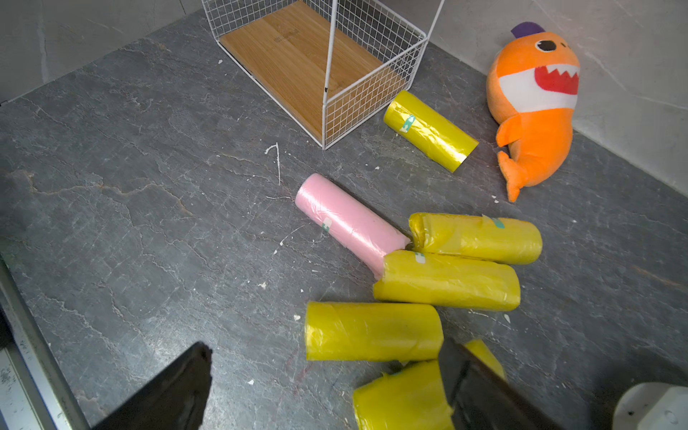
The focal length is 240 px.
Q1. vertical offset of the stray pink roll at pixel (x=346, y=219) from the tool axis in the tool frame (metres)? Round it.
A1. Go 0.04 m down.

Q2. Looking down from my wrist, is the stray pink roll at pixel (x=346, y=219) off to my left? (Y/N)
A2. N

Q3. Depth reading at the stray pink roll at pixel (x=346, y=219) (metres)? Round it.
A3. Estimated at 0.27 m.

